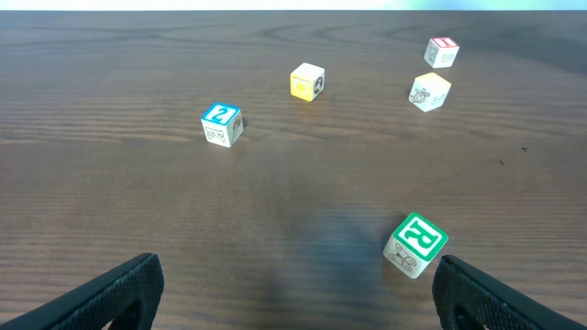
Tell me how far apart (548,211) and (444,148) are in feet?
0.33

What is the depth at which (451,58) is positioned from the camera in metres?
0.41

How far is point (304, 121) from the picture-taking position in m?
0.34

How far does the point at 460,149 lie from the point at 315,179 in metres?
0.16

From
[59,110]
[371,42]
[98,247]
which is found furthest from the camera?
[371,42]

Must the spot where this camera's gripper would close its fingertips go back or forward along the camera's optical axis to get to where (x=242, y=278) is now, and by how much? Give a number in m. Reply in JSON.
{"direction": "forward", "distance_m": 0.122}

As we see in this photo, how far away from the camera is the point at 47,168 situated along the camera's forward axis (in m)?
0.29

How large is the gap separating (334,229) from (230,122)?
0.460 feet

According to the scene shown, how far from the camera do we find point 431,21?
518 millimetres

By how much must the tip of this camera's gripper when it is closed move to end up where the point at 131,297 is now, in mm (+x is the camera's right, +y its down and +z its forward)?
(-43, 2, -16)

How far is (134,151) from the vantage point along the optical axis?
0.30m

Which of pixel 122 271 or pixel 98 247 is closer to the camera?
pixel 122 271

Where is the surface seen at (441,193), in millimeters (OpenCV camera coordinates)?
(132, 26, 270)

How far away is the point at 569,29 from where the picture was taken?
50.1cm

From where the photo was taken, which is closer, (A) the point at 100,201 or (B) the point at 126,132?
(A) the point at 100,201

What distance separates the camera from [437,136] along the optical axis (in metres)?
0.32

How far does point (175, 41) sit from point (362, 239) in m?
0.41

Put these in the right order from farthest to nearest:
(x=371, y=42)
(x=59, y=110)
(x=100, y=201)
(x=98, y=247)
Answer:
(x=371, y=42)
(x=59, y=110)
(x=100, y=201)
(x=98, y=247)

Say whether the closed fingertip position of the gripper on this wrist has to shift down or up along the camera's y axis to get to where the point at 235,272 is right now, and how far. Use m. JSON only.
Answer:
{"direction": "down", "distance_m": 0.045}

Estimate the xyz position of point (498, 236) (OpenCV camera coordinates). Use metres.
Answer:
(0.166, 0.058, 0.242)

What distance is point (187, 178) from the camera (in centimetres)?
27.9

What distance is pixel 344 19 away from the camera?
0.52m

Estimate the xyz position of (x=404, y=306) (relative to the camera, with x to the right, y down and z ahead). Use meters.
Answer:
(0.075, 0.098, 0.205)

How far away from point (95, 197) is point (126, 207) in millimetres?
33

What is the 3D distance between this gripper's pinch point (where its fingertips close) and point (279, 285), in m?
0.13

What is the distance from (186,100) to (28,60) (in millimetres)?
266

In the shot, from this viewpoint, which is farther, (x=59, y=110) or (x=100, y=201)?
(x=59, y=110)
